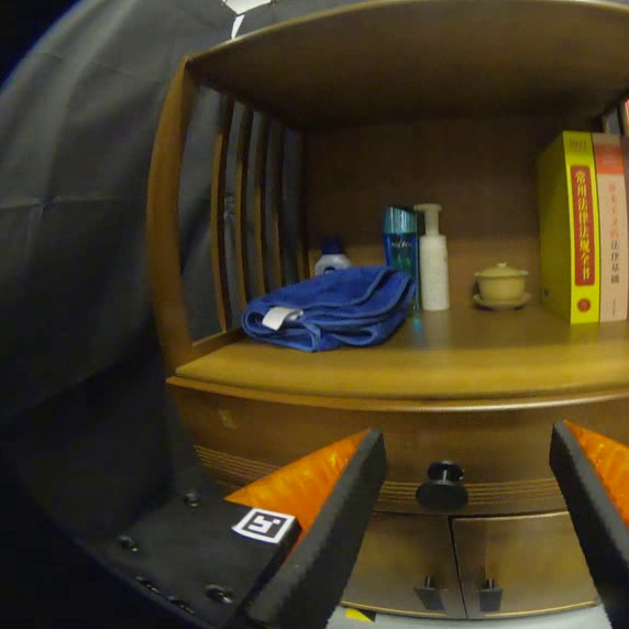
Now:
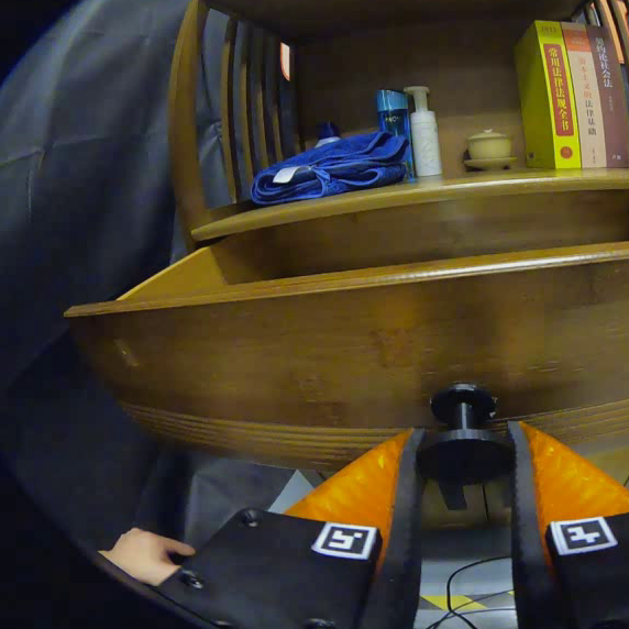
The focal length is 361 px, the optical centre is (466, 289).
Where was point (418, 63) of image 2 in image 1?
[432, 168]
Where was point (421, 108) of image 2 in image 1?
[432, 231]
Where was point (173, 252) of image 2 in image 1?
hidden
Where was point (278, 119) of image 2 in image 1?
[278, 224]
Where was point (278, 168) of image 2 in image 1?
[269, 305]
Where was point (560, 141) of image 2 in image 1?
[578, 292]
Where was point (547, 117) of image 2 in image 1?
[567, 258]
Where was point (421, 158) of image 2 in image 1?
[428, 292]
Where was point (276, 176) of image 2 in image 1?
[265, 317]
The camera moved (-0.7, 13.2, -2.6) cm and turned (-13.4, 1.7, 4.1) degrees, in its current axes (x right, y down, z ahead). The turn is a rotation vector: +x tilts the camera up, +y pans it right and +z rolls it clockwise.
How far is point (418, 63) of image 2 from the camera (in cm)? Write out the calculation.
Match in image 1: (432, 168)
Lens distortion: too large to triangulate
Depth by eye ≈ 57.8 cm
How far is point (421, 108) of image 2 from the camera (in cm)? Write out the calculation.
Match in image 1: (432, 231)
Lens distortion: too large to triangulate
Depth by eye ≈ 57.2 cm
